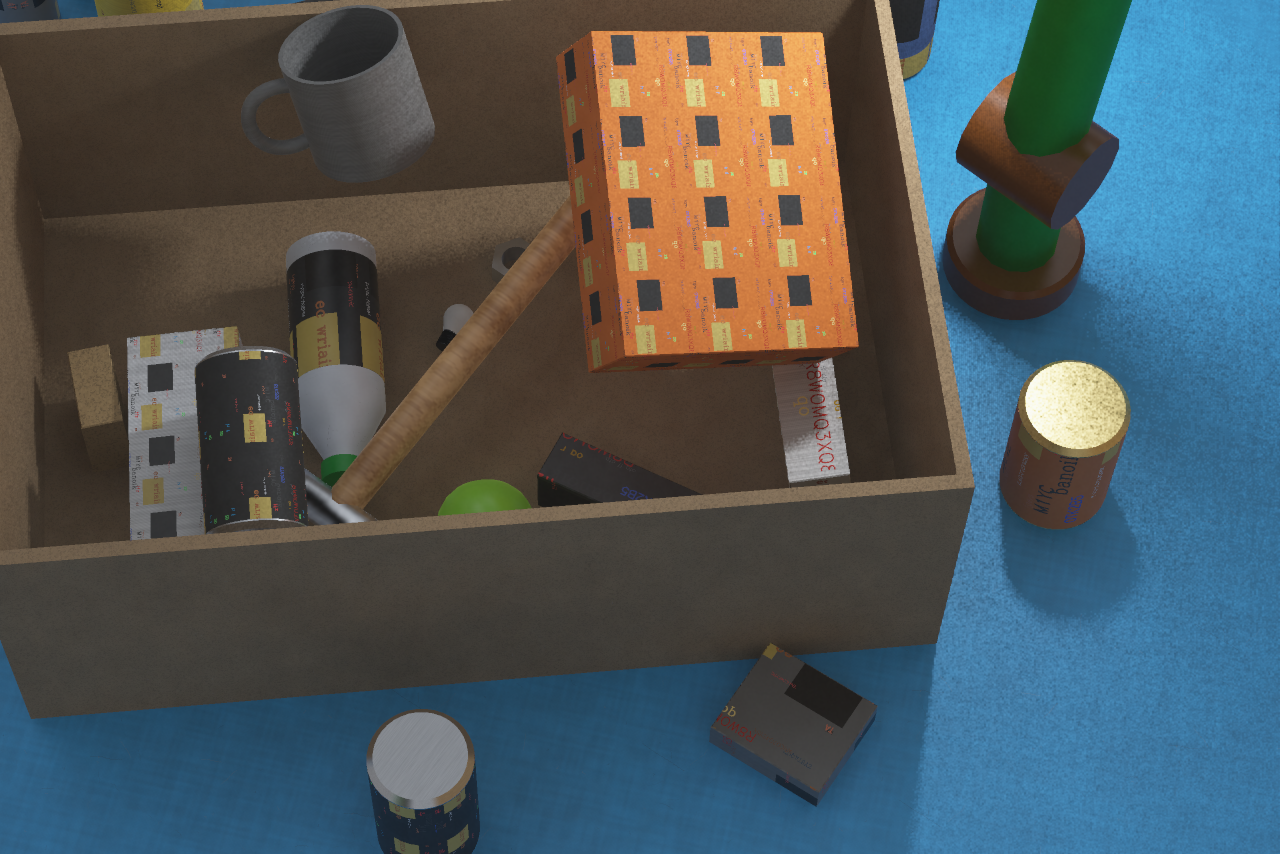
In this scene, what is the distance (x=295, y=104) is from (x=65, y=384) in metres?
0.28

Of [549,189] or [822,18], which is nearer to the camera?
[822,18]

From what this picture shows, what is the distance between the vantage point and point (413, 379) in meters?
2.08

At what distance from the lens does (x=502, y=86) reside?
205.5cm

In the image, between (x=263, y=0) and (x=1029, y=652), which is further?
(x=263, y=0)

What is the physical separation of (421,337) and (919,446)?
0.38 meters

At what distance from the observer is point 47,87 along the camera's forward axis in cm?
200.4

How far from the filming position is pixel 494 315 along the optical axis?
6.566ft

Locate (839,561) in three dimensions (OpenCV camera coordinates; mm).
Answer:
(125, 84, 1868)

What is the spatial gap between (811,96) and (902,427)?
0.23 metres

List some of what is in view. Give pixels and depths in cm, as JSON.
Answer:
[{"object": "bottle", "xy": [336, 344], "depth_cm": 201.9}]

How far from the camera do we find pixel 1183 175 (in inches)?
85.83

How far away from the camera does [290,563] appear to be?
5.890 ft

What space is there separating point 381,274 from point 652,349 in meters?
0.33

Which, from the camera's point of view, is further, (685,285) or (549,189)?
(549,189)

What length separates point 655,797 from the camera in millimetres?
1931

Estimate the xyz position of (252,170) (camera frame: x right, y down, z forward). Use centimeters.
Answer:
(-27.5, -18.2, 211.2)

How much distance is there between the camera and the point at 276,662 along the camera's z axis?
1.91 metres
